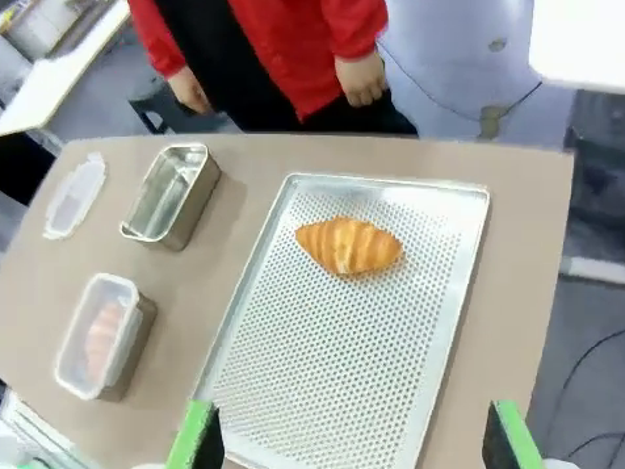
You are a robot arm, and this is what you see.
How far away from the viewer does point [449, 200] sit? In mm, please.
595 mm
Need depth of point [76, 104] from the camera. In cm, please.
321 cm
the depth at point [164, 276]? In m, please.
0.74 m
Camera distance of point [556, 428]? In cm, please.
110 cm
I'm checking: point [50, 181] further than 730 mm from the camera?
Yes
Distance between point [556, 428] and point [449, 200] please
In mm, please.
906 mm
